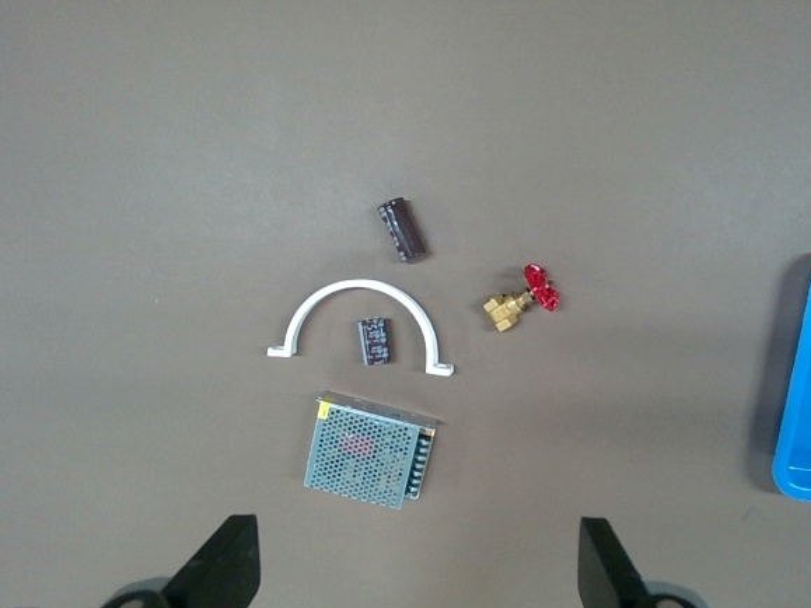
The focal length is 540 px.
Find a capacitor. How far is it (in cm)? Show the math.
Location: (401, 230)
Edges: (389, 200), (417, 260)
Size in pixels = sqrt((417 - 389)**2 + (260 - 200)**2) = 66 px
Real size ~ 6.6 cm
Distance from the camera = focal length * real size / size in pixels = 540 * 6.6 / 66 = 54.0 cm
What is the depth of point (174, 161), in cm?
57.4
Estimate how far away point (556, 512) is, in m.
0.62
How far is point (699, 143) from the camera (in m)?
0.55
